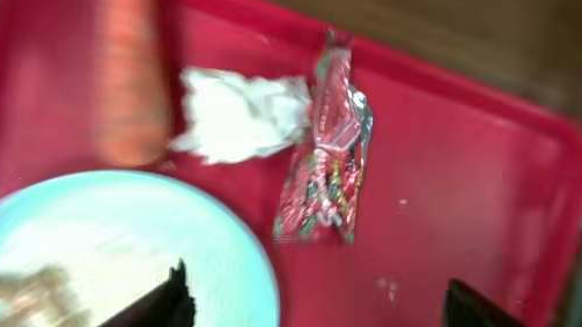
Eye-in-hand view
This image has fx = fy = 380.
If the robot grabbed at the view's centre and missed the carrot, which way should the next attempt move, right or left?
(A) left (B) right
A

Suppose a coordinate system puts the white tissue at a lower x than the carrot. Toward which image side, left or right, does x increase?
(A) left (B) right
A

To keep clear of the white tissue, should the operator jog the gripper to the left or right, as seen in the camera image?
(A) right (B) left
A

